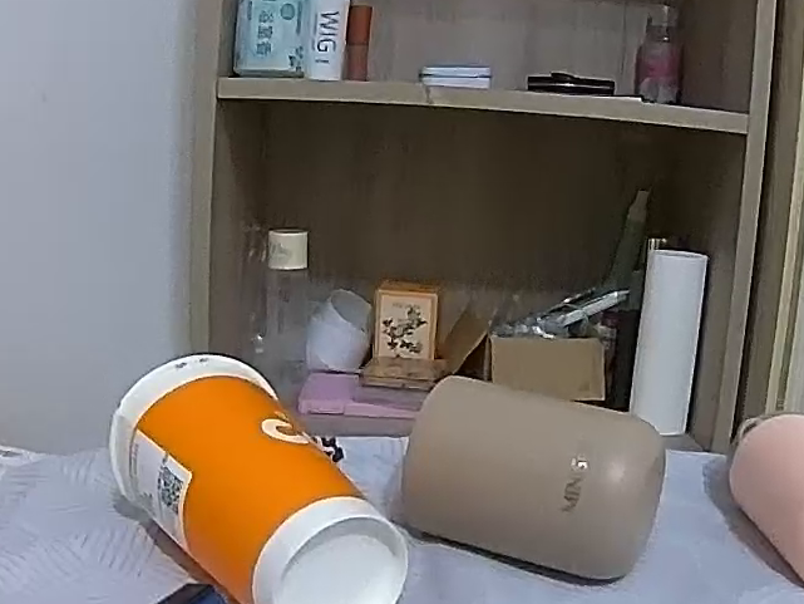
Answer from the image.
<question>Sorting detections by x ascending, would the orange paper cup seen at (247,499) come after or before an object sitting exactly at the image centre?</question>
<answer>before</answer>
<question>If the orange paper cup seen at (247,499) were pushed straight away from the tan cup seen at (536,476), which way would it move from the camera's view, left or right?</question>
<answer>left</answer>
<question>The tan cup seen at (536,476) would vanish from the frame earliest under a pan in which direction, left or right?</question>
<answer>left</answer>
